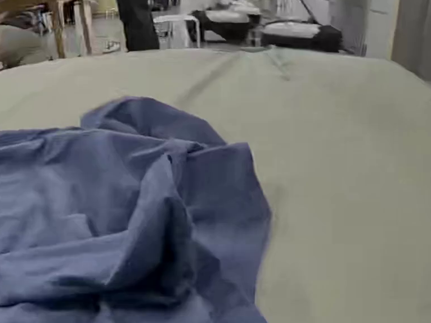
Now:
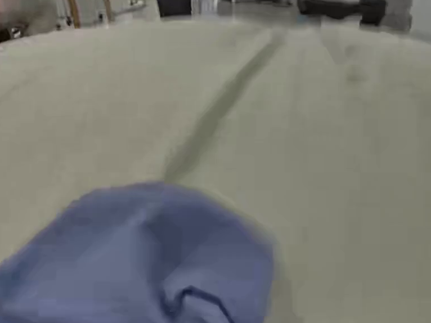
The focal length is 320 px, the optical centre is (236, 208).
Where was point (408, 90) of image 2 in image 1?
[330, 84]
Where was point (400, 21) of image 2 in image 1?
[354, 51]
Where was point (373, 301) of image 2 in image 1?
[287, 169]
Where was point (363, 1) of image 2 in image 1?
[319, 37]
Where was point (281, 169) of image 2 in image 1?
[232, 120]
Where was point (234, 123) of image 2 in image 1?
[202, 102]
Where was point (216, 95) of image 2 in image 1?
[189, 90]
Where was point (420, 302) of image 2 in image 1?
[319, 171]
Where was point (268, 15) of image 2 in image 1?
[231, 48]
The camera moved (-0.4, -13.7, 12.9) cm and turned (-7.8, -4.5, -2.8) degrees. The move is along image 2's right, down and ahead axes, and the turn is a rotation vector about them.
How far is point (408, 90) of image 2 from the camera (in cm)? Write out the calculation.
In image 1: (330, 84)
Lens distortion: too large to triangulate
Estimated depth ≈ 38.5 cm
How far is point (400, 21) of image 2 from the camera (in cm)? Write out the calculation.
In image 1: (354, 51)
Lens distortion: too large to triangulate
Estimated depth ≈ 229.2 cm
